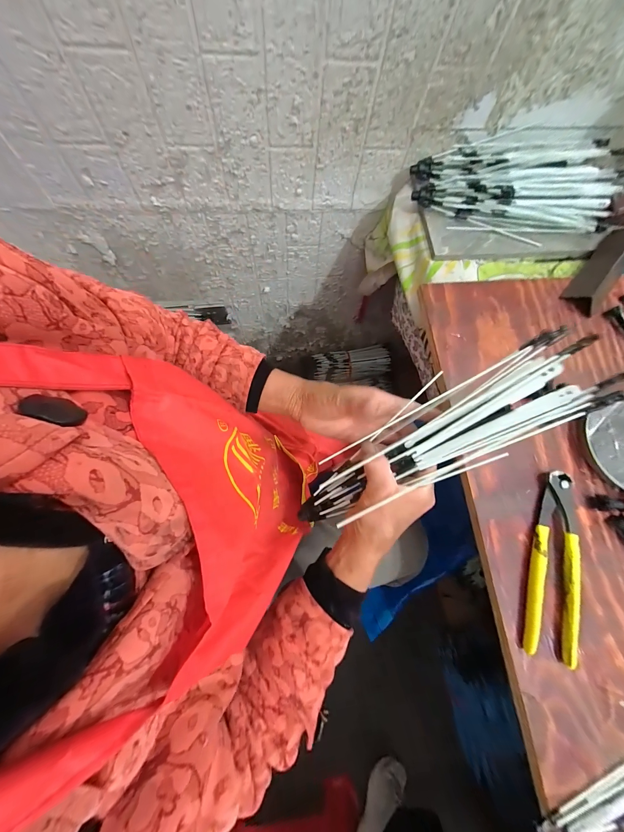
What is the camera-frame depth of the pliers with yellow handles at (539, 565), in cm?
32.5
